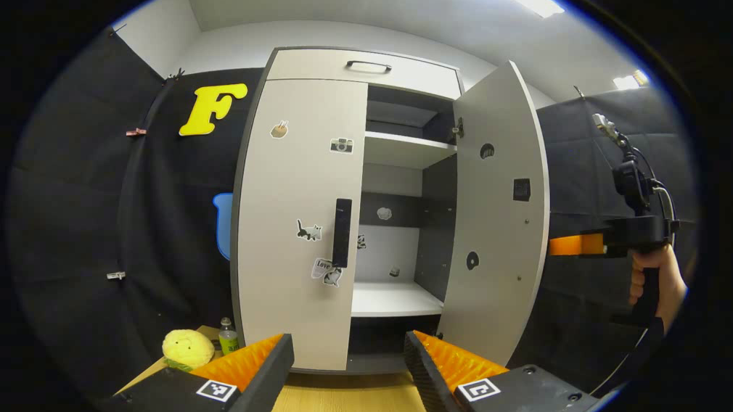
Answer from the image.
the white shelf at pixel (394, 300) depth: 22.6 in
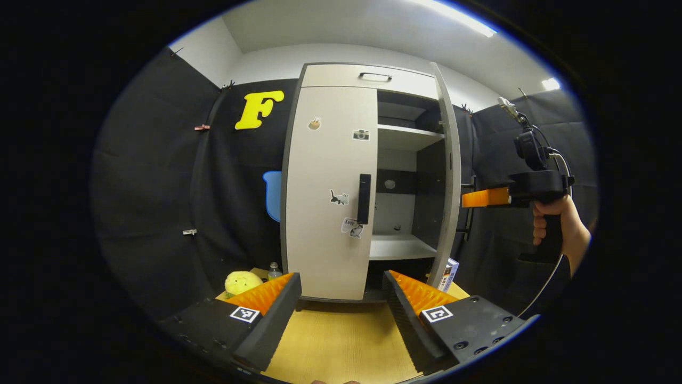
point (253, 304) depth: 3.2 in
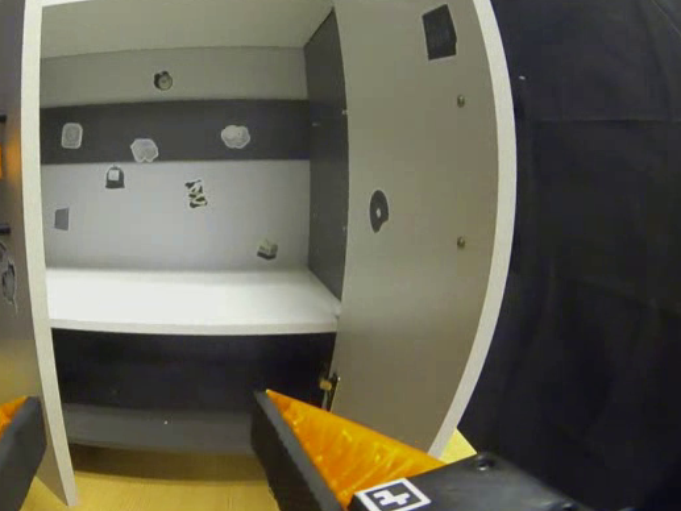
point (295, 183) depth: 28.5 in
